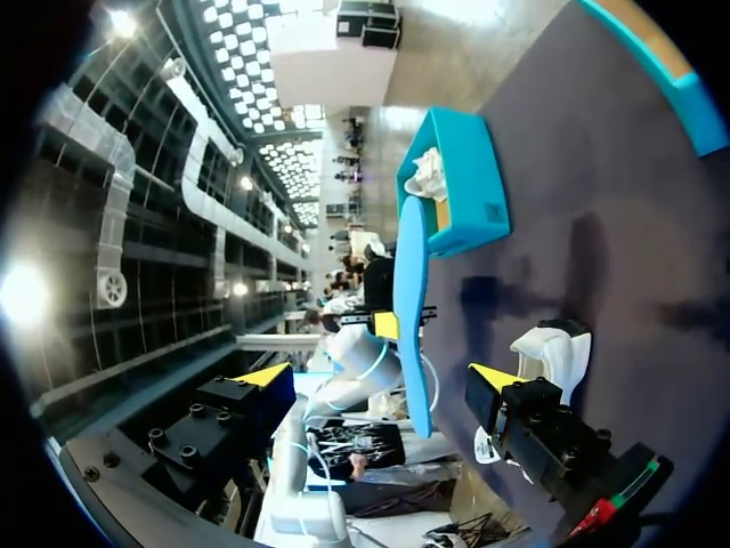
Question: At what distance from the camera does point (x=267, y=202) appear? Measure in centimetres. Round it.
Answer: Somewhere near 736 cm.

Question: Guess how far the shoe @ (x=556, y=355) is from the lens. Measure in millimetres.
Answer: I'd say 239 mm.

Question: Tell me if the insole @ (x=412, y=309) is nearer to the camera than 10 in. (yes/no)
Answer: yes

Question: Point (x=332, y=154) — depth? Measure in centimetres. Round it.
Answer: Roughly 705 cm from the viewpoint.

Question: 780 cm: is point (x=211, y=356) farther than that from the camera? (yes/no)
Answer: no

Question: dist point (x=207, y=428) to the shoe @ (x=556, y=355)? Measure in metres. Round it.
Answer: Just about 0.34 m.

